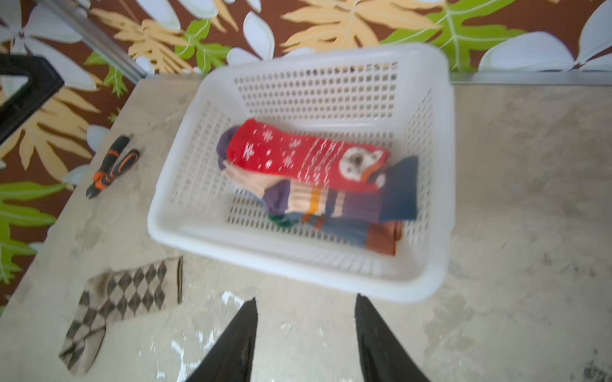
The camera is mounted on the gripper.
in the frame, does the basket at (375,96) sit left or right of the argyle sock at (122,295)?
right
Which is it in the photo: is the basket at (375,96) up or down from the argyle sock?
up
